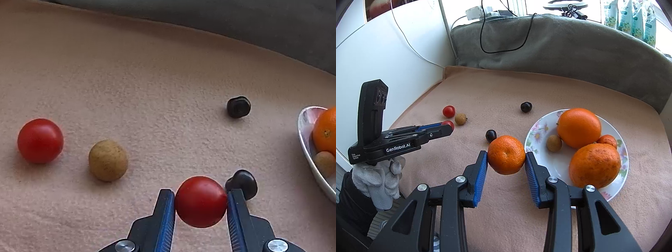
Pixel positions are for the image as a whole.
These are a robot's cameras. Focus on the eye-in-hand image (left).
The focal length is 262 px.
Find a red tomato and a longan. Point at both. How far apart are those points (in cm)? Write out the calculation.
Red tomato: pixel (201, 201), depth ≈ 11.5 cm
Longan: pixel (107, 160), depth ≈ 16.1 cm
Offset across the image ≈ 6.2 cm
Depth offset = 16.1 − 11.5 = 4.6 cm
Distance = √(offset across the image² + depth offset²) = √(6.2² + 4.6²) = 7.7 cm
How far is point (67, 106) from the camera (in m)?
0.200
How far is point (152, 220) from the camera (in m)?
0.096
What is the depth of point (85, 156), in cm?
17.7
